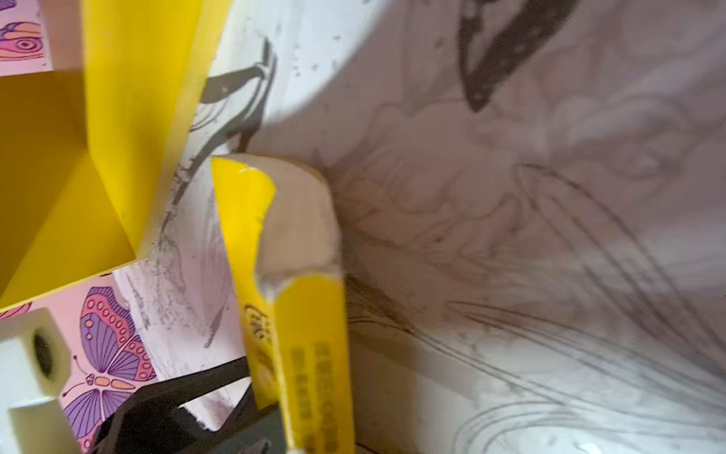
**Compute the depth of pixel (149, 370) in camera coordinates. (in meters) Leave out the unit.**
0.692

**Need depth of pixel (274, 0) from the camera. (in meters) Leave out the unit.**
0.132

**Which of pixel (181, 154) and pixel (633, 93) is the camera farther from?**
pixel (181, 154)

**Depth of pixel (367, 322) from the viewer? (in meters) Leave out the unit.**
0.146

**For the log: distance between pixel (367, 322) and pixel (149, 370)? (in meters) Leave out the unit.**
0.710

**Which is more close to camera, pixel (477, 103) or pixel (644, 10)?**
pixel (644, 10)

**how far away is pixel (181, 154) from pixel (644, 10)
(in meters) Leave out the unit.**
0.224

